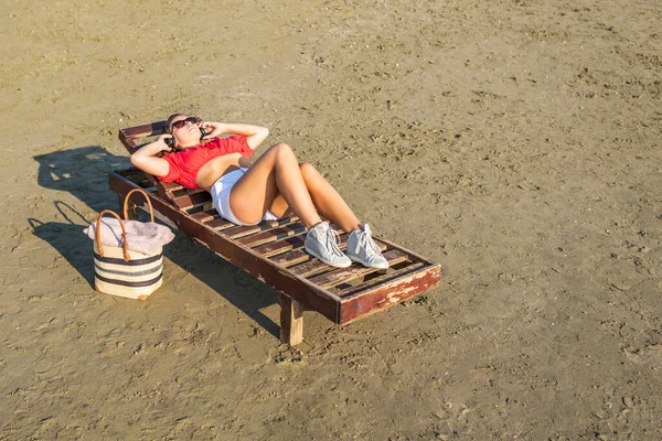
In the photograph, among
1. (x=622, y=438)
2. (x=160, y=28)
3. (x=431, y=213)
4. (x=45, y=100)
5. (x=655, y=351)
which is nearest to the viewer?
(x=622, y=438)

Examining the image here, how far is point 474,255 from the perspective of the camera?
6.50 meters

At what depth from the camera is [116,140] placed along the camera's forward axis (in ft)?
28.4

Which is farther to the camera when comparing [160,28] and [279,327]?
[160,28]

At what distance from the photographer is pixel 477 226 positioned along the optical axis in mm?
7000

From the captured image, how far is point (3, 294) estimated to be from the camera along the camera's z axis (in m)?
5.72

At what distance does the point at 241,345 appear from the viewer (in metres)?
5.22

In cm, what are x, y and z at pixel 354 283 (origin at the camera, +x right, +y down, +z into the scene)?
(18, 47, 593)

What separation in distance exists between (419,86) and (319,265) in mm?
5455

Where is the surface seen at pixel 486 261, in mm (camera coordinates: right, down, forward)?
(1248, 333, 6414)

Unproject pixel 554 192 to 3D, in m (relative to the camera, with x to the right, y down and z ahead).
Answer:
(2.16, -0.27, 7.71)

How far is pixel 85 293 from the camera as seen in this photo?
575 cm

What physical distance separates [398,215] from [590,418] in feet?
9.58

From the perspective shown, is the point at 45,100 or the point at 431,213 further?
the point at 45,100

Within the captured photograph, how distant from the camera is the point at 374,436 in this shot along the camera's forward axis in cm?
446

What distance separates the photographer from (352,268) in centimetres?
522

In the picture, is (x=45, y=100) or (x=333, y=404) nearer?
(x=333, y=404)

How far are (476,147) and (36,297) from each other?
16.2 feet

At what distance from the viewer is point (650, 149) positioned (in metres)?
8.84

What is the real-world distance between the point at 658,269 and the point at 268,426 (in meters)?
3.58

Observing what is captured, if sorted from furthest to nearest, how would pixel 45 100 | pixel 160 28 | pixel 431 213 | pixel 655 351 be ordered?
pixel 160 28
pixel 45 100
pixel 431 213
pixel 655 351

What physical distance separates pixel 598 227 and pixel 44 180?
518cm

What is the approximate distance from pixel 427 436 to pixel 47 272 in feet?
10.6
